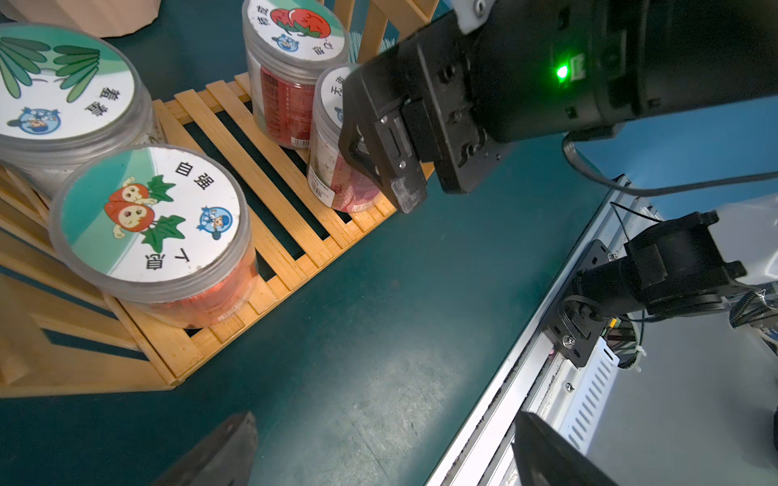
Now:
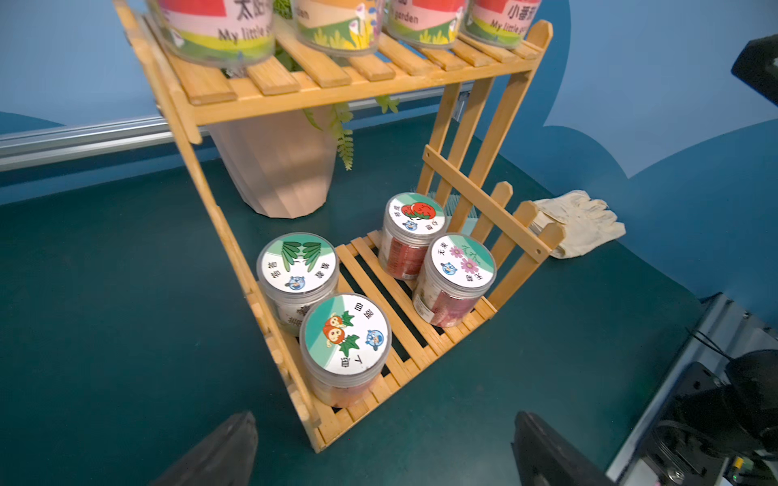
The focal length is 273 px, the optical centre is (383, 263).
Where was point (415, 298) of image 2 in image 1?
[309, 173]
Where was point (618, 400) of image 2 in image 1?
[530, 281]
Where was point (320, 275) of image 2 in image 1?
[98, 110]
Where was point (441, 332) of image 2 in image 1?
[348, 219]
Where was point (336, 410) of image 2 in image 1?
[191, 332]
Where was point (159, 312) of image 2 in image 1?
out of view
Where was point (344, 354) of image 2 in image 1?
[153, 248]
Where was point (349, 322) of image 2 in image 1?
[164, 195]
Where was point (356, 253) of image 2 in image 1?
[217, 106]
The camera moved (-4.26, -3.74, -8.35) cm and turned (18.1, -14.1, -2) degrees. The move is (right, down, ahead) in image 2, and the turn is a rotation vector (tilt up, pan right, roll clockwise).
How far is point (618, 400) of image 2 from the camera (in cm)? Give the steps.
In image 1: (530, 281)
Lens distortion: small, but non-square pixels can throw off triangulation
Estimated depth ≈ 35.5 cm
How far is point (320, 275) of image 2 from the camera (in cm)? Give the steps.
In image 1: (98, 110)
Lens distortion: small, but non-square pixels can throw off triangulation
Estimated depth ≈ 27.4 cm
